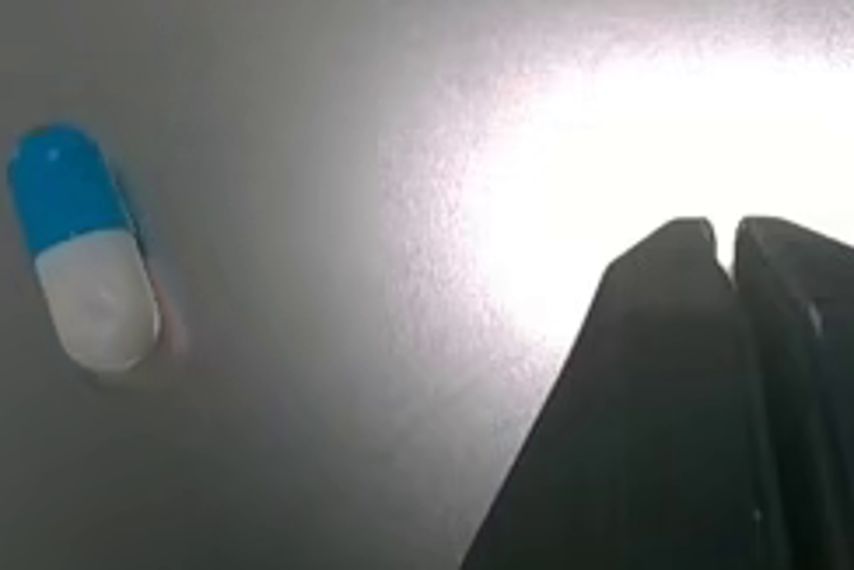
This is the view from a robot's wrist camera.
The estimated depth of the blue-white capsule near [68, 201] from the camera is 0.10 metres.
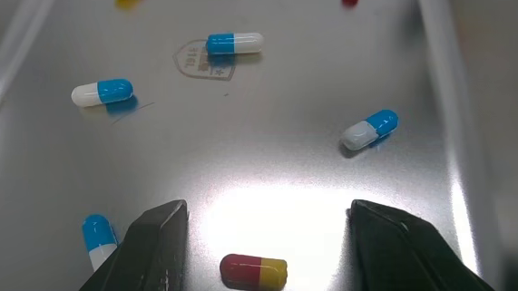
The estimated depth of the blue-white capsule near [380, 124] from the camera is 0.11 metres.
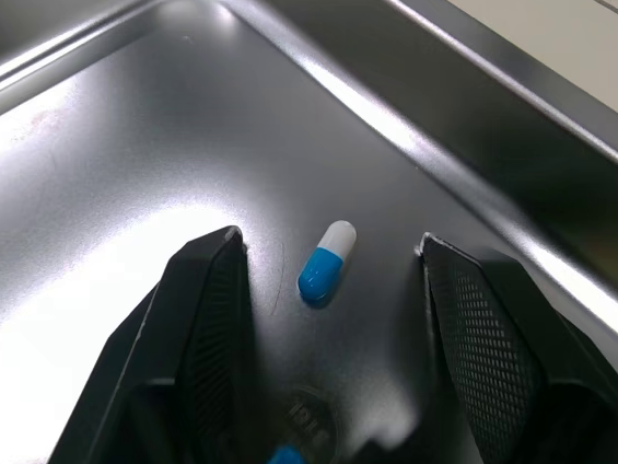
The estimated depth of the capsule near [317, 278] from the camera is 0.10 metres.
